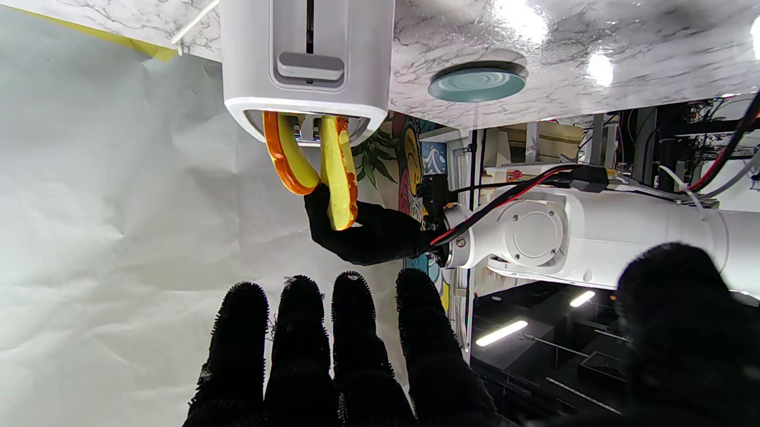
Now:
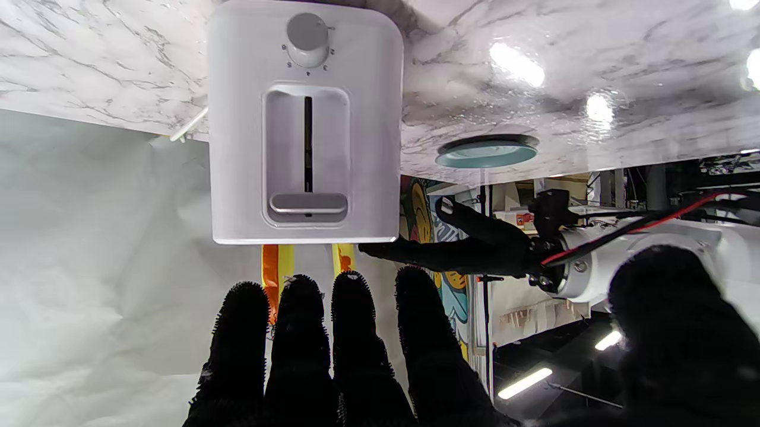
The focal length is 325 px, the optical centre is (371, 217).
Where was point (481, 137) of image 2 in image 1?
[473, 64]
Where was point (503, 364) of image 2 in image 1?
[481, 317]
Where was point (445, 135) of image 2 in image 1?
[438, 59]
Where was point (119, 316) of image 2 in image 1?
[120, 235]
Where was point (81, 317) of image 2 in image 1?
[84, 232]
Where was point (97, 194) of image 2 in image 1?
[92, 113]
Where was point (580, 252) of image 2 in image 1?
moved
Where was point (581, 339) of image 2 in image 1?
[557, 297]
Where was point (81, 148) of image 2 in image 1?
[75, 63]
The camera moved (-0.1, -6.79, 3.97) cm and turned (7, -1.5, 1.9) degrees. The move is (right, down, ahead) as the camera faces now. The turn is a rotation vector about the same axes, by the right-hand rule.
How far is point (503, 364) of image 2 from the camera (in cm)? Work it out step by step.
Match in image 1: (481, 317)
Lens distortion: small
Without the rotation = (481, 317) rotated by (-7, 1.5, -1.9) degrees = (500, 359)
Disparity in y = 359 - 364 = -5 px, too small to triangulate
Estimated depth ~ 458.6 cm
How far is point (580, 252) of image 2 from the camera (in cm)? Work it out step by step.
Match in image 1: it moved, so can't triangulate
Estimated depth ~ 32.1 cm
